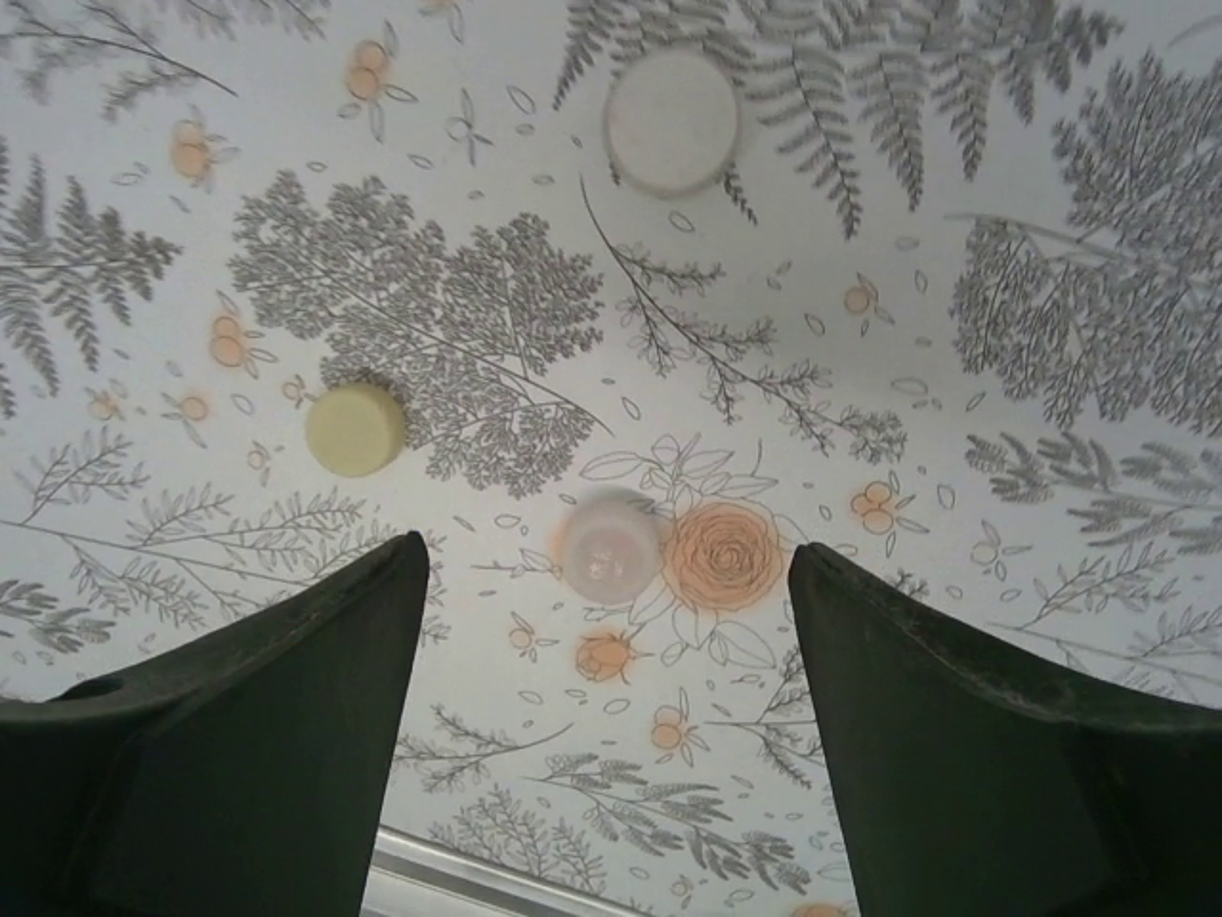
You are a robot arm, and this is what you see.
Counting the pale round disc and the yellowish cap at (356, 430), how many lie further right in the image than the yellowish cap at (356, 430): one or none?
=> one
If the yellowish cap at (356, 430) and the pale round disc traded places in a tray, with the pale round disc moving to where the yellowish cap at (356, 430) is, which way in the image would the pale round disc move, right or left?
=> left
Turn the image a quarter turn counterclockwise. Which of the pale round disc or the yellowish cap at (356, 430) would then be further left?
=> the pale round disc
